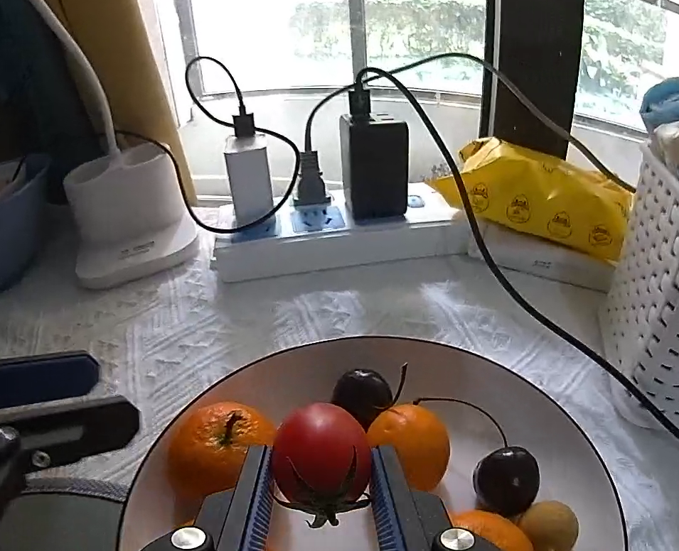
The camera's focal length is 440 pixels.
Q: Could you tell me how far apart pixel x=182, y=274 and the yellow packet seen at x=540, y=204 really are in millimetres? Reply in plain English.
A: Somewhere around 248 mm.
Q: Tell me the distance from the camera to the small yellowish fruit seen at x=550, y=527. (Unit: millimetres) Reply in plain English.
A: It's 115 mm away.
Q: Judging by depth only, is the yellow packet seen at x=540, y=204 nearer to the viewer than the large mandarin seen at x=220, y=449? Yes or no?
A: No.
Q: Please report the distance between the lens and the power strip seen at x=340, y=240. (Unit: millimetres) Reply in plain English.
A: About 286 mm.
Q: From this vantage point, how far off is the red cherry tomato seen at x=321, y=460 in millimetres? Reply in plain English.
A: 104 mm.
